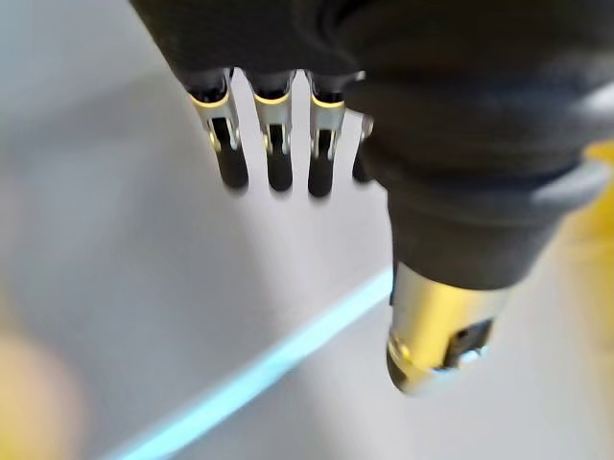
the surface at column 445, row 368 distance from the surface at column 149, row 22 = 6.1in
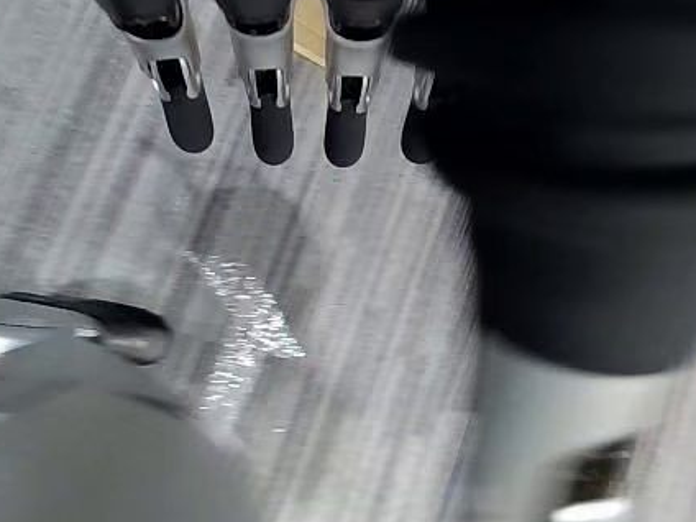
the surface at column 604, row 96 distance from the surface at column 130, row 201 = 23.8in
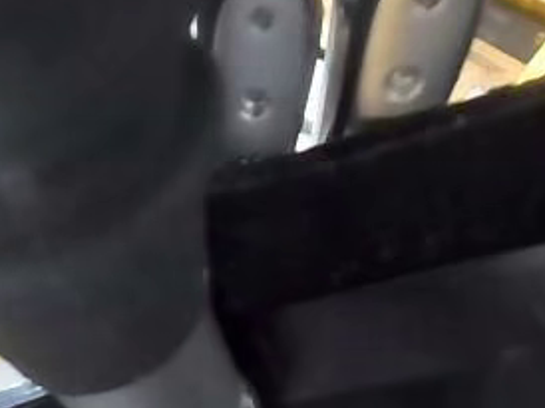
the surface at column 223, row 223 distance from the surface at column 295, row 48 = 1.0in
